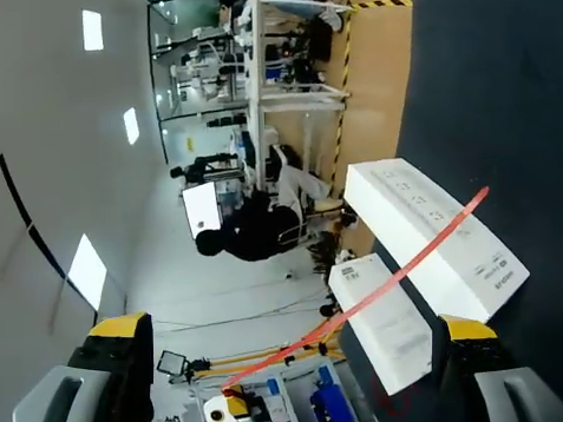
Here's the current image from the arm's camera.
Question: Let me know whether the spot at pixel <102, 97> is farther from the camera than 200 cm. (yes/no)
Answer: yes

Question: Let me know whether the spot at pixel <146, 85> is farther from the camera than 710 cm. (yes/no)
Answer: no

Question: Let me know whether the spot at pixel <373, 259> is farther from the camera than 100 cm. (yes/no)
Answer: no

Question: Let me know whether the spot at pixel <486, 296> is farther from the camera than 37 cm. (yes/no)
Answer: no

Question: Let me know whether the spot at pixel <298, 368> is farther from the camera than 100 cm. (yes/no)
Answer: yes

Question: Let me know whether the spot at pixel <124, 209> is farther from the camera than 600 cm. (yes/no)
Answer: no

